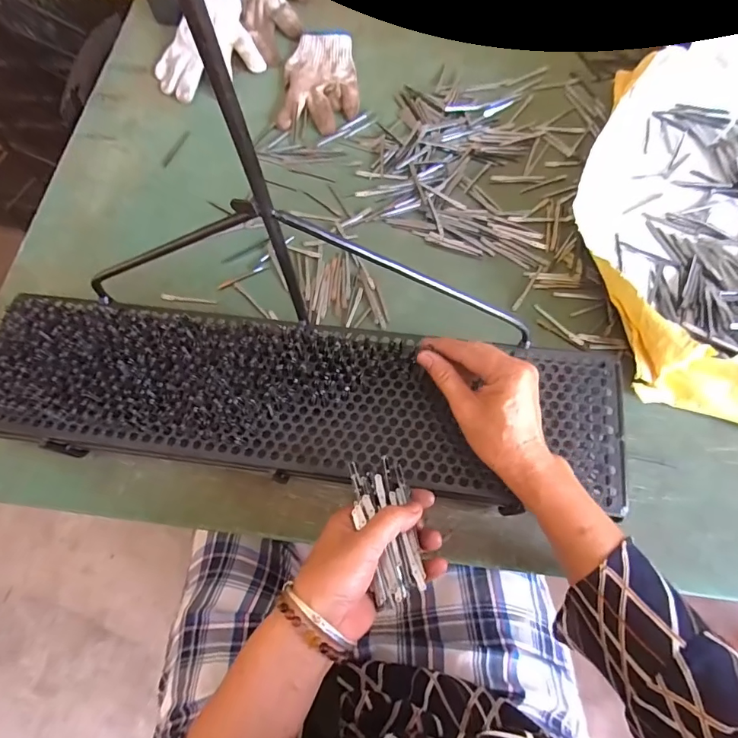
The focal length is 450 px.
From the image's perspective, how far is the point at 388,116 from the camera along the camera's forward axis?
0.623m

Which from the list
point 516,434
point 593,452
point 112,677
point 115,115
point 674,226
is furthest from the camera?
point 112,677

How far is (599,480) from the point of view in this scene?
1.236 feet

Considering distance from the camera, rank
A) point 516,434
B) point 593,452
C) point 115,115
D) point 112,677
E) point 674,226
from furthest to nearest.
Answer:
point 112,677 > point 115,115 > point 674,226 > point 593,452 > point 516,434

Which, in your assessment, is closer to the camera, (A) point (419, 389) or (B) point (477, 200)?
(A) point (419, 389)

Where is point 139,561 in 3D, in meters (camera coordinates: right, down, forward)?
(-0.518, 0.434, 1.010)

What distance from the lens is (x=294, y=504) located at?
0.444 meters

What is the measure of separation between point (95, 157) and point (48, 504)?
17.60 inches

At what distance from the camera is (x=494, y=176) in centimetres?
58.2

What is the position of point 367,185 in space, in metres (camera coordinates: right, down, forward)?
(-0.002, -0.240, 0.585)

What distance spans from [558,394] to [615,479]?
0.085 metres

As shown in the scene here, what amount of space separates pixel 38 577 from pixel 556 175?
129.8cm

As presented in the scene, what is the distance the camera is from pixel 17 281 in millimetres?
538

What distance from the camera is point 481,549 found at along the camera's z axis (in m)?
0.426

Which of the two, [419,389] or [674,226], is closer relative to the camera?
[419,389]

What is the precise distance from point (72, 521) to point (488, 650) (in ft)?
3.332

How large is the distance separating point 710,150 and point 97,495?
83.9 cm

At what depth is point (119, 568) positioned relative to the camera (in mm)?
1011

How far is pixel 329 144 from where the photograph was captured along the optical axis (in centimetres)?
61.3

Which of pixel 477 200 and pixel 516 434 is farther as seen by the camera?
pixel 477 200

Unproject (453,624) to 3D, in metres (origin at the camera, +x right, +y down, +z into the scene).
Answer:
(0.081, 0.245, 0.430)

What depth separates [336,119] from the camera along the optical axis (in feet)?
2.042

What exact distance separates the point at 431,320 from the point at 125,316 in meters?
0.316
